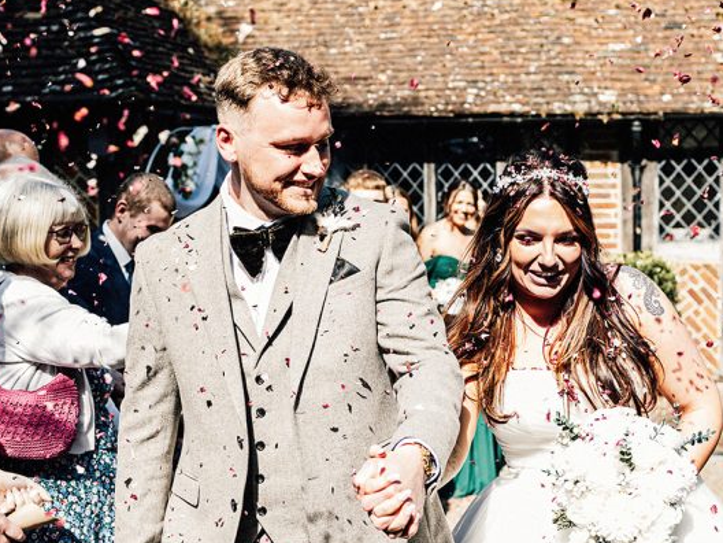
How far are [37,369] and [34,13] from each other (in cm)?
1016

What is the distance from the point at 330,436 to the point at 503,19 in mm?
12700

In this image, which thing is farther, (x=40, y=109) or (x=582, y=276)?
(x=40, y=109)

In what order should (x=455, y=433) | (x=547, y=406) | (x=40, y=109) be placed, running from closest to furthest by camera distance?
(x=455, y=433) → (x=547, y=406) → (x=40, y=109)

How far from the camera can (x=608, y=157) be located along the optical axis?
14.8 m

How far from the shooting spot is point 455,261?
8.40 meters

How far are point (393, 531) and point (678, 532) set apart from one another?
1.21 m

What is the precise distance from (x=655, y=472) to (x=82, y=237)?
2176 millimetres

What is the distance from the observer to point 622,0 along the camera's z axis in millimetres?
14790

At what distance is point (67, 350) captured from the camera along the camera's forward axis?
3.86 meters

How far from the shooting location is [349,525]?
9.29 ft

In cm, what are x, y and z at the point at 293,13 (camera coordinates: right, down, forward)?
(-91, -348, 1541)

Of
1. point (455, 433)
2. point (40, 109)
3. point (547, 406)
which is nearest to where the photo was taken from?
point (455, 433)

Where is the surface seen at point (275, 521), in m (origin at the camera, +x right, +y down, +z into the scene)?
(-0.21, 0.62, 2.85)

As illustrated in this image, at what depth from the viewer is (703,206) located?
1528cm

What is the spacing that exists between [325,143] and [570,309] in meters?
1.22

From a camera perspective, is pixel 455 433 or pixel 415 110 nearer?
pixel 455 433

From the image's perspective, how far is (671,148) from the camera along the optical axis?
14.9 metres

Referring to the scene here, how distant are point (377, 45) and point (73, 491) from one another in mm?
11489

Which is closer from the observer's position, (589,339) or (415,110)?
(589,339)

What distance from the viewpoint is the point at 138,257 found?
121 inches

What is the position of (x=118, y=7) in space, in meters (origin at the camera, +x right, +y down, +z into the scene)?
(-2.97, -3.22, 13.97)

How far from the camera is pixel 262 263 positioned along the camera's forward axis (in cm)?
297
